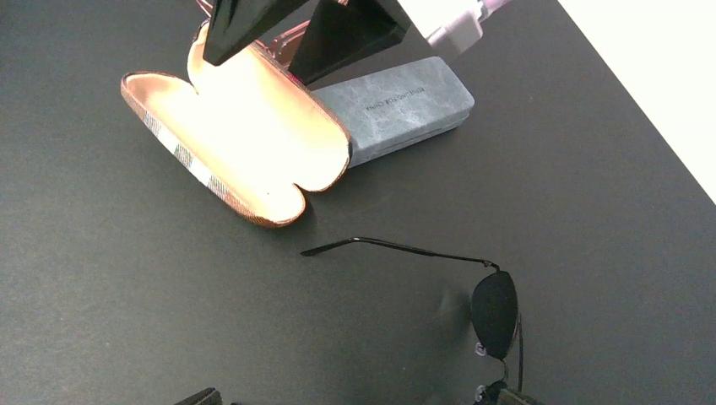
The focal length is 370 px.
Question: In terms of distance from the camera, does pixel (644, 169) exceed pixel (469, 217)? Yes or no?
Answer: Yes

Question: Please estimate how far pixel (352, 215) lies from pixel (313, 69). Use centimeters.
Answer: 11.4

Question: Guess how far pixel (352, 215) is from the lens. Use centimeters.
Answer: 29.4

Question: I'm trying to figure out if pixel (432, 167) or pixel (162, 318) is closer to the camera. Which?
Answer: pixel (162, 318)

